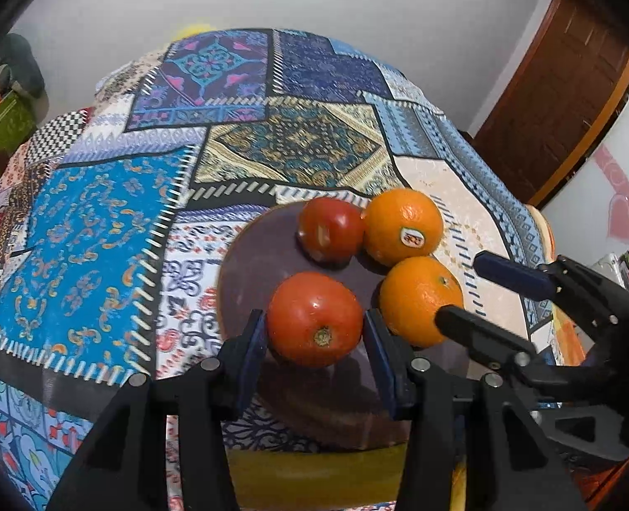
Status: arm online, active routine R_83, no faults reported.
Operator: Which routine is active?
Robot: R_83
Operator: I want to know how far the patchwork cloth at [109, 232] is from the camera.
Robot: 16.2 centimetres
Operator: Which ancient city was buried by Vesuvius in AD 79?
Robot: Pompeii
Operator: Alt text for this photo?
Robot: Black gripper jaws reach toward a plate of round fruit on a patchwork cloth.
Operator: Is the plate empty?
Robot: No, it holds tomatoes and oranges.
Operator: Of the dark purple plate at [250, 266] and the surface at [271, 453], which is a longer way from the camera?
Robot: The dark purple plate at [250, 266]
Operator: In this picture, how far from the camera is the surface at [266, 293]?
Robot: 15.8 centimetres
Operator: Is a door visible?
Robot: Yes, a brown one
